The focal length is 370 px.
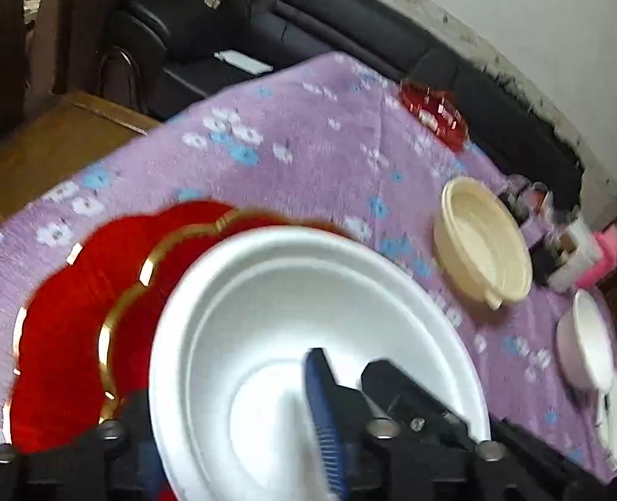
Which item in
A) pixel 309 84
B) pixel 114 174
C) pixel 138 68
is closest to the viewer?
pixel 114 174

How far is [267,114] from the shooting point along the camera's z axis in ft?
1.163

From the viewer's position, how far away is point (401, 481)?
65mm

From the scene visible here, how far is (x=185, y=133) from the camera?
10.99 inches

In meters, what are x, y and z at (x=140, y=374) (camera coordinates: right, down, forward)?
(-0.054, 0.041, 0.107)

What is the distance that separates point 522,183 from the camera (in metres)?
0.486

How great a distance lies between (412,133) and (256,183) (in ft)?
1.243

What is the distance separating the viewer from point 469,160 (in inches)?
25.48

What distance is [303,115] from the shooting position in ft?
1.296

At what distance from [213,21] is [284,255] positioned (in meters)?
1.400

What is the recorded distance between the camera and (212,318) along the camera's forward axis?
11.0 centimetres

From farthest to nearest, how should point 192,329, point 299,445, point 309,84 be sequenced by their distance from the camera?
point 309,84
point 299,445
point 192,329

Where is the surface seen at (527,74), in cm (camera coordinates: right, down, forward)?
(108.6, -83.1, 139.3)

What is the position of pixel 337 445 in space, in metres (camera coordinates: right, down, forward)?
(0.009, 0.048, 0.082)

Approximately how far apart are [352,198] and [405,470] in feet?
0.990

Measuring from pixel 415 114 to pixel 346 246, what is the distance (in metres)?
0.548

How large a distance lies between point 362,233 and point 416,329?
0.575 ft

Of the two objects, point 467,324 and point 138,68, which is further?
point 138,68

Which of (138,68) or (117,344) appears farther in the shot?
(138,68)

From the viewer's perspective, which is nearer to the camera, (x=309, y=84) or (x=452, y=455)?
(x=452, y=455)

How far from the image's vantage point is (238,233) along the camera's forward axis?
15.7 cm

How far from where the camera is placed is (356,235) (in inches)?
12.63

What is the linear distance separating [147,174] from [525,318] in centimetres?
45.5
